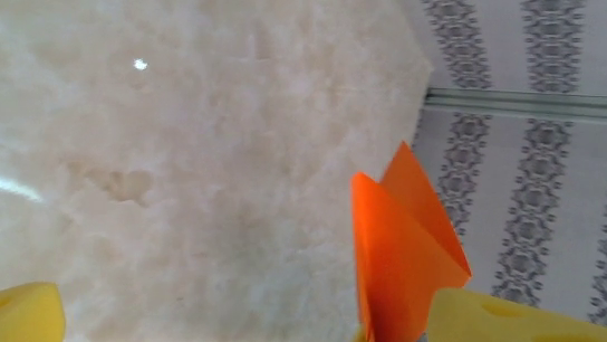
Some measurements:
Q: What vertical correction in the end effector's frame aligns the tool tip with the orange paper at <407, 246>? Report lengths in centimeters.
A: 7.0 down
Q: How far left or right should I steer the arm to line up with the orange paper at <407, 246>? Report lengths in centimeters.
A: 8.1 right
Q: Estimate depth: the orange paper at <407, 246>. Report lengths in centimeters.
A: 22.0
